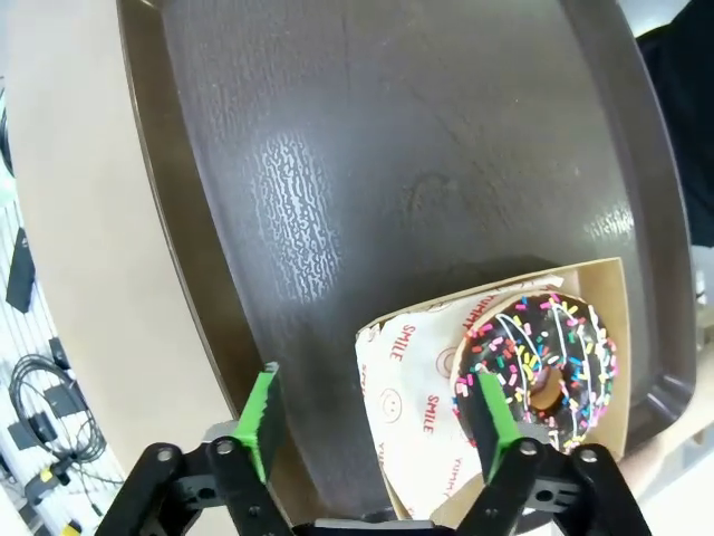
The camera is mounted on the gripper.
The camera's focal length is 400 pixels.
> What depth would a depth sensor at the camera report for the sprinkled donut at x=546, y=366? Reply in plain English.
About 0.167 m.
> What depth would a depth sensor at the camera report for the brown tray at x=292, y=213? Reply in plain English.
About 0.214 m.
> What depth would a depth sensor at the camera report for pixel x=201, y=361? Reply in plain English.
About 0.443 m.
